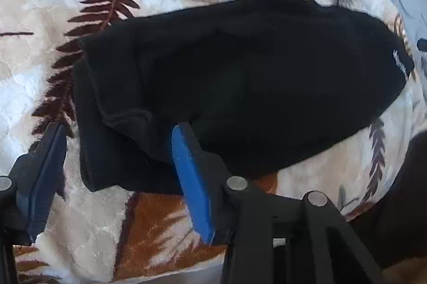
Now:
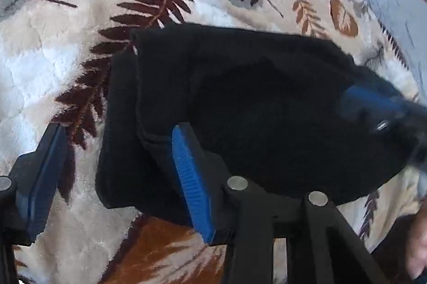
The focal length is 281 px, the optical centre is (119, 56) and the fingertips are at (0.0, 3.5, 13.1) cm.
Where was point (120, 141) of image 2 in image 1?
[89, 135]
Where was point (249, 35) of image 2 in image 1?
[195, 12]
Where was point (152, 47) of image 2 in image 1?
[96, 50]
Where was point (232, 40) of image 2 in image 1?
[177, 21]
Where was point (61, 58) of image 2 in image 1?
[29, 79]
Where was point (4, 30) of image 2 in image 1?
out of view
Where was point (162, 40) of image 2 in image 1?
[104, 41]
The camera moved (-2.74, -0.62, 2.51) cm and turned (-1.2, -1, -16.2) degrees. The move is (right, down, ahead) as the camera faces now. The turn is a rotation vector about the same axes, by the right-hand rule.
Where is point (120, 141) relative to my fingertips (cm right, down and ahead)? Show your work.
In image 1: (89, 135)
Lens distortion: small
Corrected for the turn = (89, 135) rotated by (1.2, 1, 16.2) degrees = (74, 118)
Parallax in x = 74 − 120 = -46 px
Pixels from centre = 74 − 119 = -45 px
Depth = (focal length × move right − pixels from centre × move ahead) / parallax = (281 × (-2.74) − (-45) × 2.51) / (-46) = (-769.94 − (-112.95)) / (-46) = -656.99 / (-46) = 14.3 cm
Right of the camera ≈ 0.1 cm
Down from the camera ≈ 4.5 cm
From the fingertips = (right, down, depth) − fingertips = (0.1, 4.5, 14.3) − (0.0, 3.5, 13.1) = (0.1, 1.0, 1.2) cm
Between the fingers? maybe
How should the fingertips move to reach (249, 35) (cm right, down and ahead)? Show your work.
In image 1: (195, 12)
Lens distortion: too large to triangulate
Depth ≈ 19.4 cm
Right of the camera ≈ 9.7 cm
Down from the camera ≈ -1.6 cm
From the fingertips = (right, down, depth) − fingertips = (9.7, -1.6, 19.4) − (0.0, 3.5, 13.1) = (9.7, -5.1, 6.3) cm
Between the fingers? no
